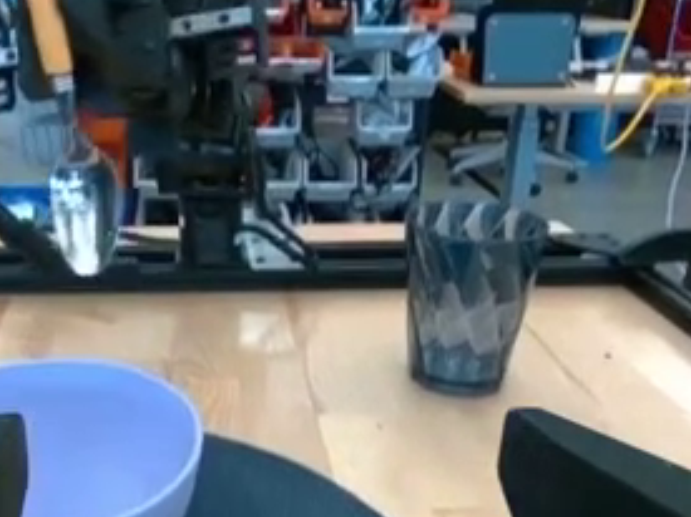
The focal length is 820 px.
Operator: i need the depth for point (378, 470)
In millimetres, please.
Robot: 473
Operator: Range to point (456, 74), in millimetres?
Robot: 2432
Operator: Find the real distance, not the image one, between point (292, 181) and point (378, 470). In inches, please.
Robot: 75.1
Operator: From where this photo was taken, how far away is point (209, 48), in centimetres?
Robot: 45.2
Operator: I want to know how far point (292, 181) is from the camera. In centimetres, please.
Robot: 234.3
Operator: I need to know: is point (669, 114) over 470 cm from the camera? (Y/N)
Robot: N
